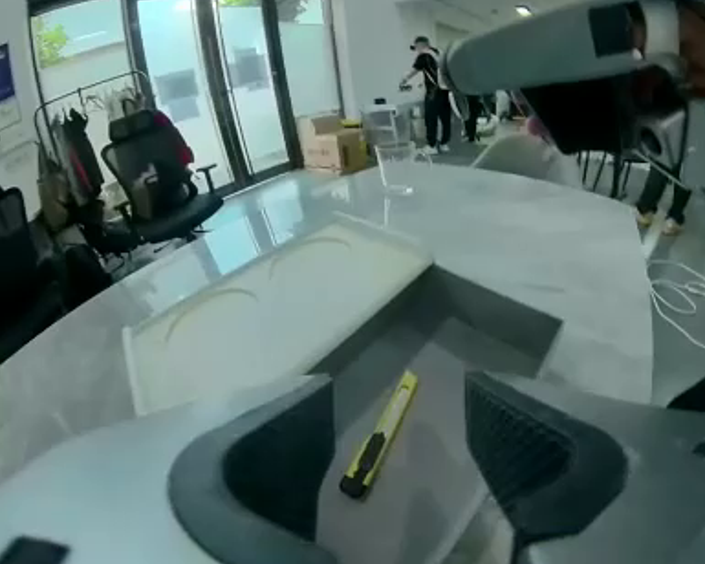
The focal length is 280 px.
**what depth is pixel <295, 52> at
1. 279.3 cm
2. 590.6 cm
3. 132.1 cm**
1. 279.3 cm

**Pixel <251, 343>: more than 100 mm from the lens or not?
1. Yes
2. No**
1. Yes

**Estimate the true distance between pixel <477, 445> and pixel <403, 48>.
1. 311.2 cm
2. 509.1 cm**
2. 509.1 cm

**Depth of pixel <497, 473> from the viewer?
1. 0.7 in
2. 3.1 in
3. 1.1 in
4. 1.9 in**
2. 3.1 in

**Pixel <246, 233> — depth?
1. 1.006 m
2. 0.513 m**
2. 0.513 m

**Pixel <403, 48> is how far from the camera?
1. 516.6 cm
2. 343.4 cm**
2. 343.4 cm

